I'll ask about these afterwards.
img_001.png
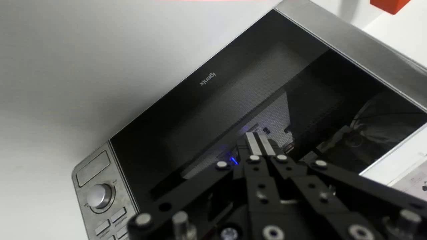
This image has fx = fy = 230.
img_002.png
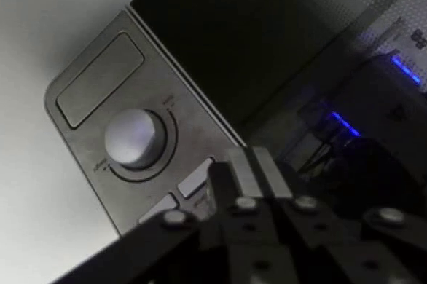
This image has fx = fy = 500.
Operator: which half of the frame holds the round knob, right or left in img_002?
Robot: Left
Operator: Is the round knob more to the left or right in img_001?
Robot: Left
